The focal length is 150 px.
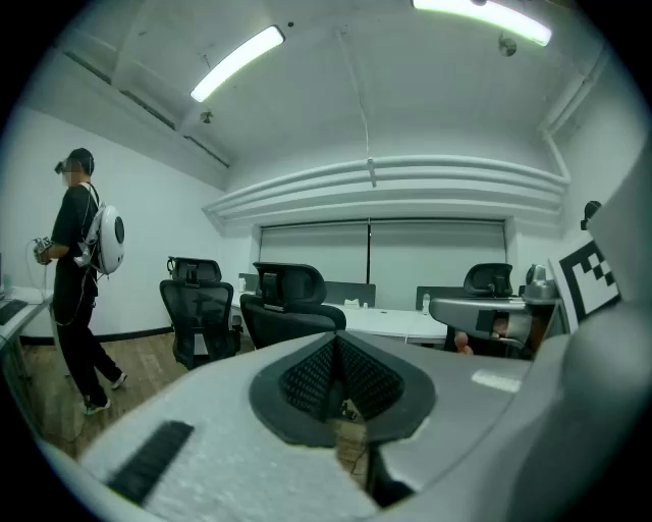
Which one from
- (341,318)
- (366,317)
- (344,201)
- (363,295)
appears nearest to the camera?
(341,318)

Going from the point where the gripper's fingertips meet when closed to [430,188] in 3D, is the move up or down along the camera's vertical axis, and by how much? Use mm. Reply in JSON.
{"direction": "up", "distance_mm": 789}

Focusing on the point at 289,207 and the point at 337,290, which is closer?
the point at 337,290

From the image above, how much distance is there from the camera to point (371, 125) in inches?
65.91

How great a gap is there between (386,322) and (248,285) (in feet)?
6.026

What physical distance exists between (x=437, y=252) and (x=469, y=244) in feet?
1.344

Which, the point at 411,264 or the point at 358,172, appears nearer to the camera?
the point at 358,172

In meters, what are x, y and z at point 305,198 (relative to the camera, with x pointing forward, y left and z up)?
(1.821, 0.291, 0.764)

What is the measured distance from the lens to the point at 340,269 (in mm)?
1916

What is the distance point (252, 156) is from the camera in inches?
92.15

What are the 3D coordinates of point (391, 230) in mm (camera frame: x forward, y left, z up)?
(1731, -749, 342)

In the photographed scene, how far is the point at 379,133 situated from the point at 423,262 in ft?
5.745

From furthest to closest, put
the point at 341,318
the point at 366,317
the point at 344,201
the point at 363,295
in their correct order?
the point at 344,201 → the point at 363,295 → the point at 366,317 → the point at 341,318

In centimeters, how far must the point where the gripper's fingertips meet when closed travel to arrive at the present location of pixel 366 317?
120.0

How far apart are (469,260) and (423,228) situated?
2.131 feet

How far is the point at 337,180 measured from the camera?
1.435 meters

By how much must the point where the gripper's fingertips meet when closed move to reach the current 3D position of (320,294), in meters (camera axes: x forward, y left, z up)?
(0.469, 0.039, -0.079)

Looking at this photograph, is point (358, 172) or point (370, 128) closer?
point (358, 172)

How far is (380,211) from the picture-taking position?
65.05 inches

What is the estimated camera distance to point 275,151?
7.073 ft

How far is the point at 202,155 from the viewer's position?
1926mm

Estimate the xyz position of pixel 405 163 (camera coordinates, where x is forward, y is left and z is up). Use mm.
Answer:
(1039, -620, 771)

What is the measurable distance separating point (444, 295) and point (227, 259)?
10.049ft

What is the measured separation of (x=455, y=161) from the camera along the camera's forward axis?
85.7 cm

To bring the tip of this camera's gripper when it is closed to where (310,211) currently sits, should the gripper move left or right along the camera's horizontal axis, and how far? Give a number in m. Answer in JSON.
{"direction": "left", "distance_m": 0.247}

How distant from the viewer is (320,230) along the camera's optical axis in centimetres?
205.9

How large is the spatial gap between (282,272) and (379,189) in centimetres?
142.9
